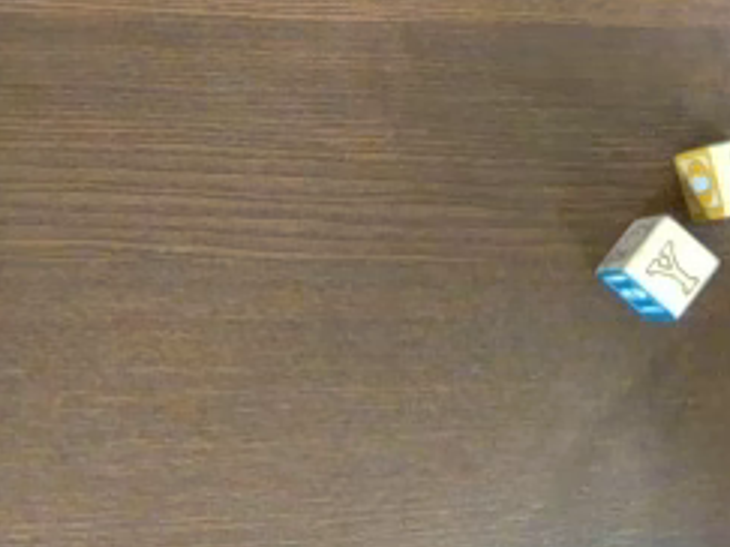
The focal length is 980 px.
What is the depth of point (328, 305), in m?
0.409
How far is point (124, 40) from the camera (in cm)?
41.9
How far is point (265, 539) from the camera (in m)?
0.390
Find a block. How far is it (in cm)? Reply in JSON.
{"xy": [659, 265], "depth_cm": 39.5}
